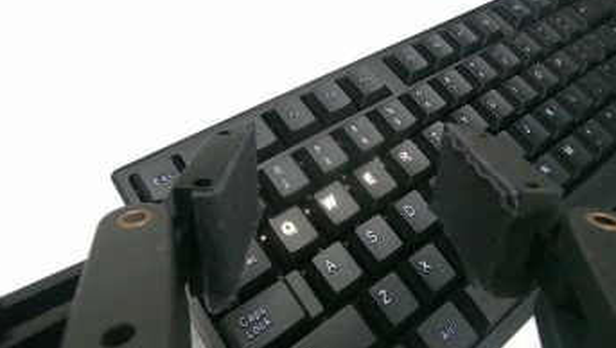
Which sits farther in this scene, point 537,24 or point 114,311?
point 537,24

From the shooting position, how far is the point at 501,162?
8.7cm

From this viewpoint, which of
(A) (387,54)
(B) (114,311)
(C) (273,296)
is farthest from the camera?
(A) (387,54)

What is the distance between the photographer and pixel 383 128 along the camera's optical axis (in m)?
0.17

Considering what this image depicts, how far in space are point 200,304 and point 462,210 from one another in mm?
82

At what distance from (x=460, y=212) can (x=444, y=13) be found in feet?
0.62

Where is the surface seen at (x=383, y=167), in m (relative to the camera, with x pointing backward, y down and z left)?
(-0.157, -0.002, -0.030)

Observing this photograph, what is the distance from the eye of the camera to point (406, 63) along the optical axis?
7.16 inches

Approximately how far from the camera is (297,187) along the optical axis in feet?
0.47

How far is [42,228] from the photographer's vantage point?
144 mm

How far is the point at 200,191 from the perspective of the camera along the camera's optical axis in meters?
0.08

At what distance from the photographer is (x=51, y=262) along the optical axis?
0.455ft

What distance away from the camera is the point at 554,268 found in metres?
0.07

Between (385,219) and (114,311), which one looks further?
(385,219)

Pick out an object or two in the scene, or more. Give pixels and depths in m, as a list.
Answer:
- black keyboard (518,92): 0.183 m

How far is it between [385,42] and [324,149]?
103mm

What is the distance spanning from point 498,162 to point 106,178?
142mm

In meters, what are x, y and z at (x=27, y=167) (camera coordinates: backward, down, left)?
(-0.155, -0.002, 0.109)
